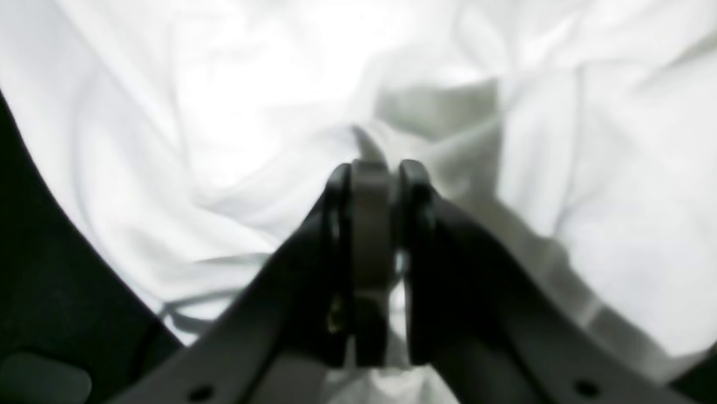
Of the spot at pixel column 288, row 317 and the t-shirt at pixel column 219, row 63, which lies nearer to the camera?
spot at pixel column 288, row 317
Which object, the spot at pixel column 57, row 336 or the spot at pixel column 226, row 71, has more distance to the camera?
spot at pixel column 57, row 336
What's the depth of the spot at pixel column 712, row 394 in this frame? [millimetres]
194
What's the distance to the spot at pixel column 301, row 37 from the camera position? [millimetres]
157
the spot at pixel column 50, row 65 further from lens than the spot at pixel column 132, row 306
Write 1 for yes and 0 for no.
0
